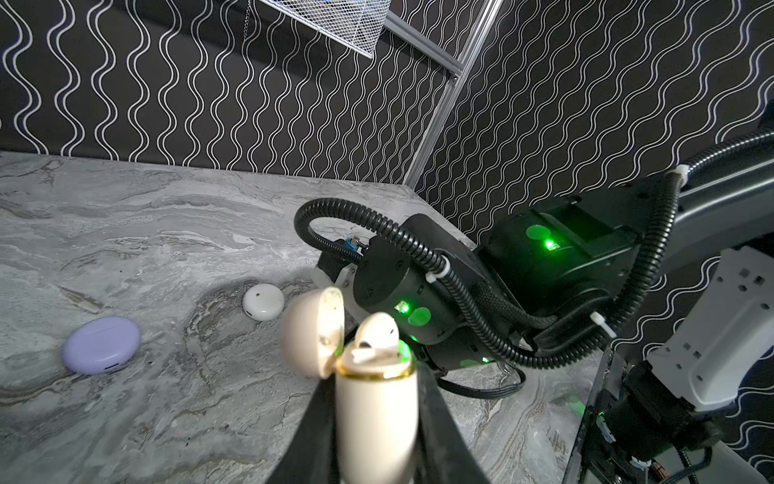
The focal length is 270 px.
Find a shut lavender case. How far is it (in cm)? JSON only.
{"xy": [101, 344], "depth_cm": 23.7}
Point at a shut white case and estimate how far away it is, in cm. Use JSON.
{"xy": [263, 302], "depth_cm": 33.7}
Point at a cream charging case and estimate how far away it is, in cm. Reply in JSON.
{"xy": [377, 423], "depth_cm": 6.3}
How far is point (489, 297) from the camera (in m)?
0.169
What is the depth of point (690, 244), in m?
0.180
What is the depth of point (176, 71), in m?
0.483
